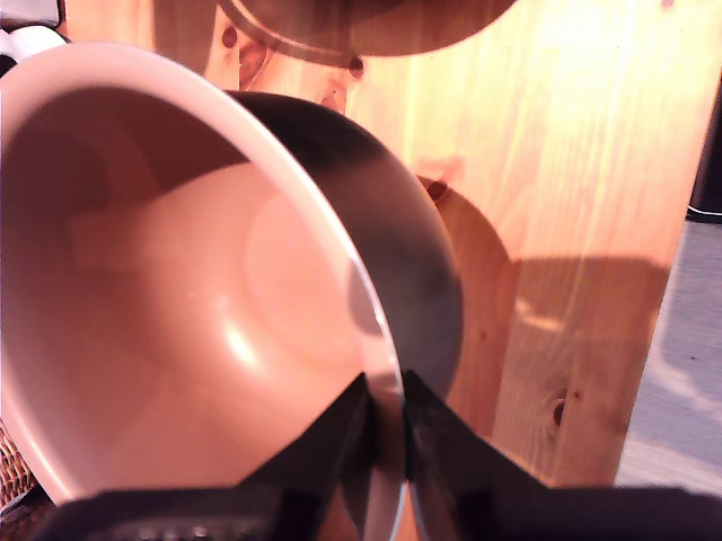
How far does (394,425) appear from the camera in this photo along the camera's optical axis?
0.380 ft

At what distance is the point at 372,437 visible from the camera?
4.64 inches

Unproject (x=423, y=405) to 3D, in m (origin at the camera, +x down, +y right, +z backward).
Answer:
(0.029, 0.012, -0.109)

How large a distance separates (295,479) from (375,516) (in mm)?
48

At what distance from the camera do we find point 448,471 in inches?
3.26

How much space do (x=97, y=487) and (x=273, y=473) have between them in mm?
134

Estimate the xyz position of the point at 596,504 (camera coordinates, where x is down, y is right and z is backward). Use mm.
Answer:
(25, 24, -54)

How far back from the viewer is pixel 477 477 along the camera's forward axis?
0.265 feet

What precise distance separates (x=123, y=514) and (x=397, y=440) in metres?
0.070

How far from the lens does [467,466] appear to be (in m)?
0.084

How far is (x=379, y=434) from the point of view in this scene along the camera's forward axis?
0.387 ft

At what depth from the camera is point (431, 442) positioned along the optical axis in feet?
0.304

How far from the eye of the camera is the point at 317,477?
0.270ft

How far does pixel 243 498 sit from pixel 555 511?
0.111 feet

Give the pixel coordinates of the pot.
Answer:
(192, 281)
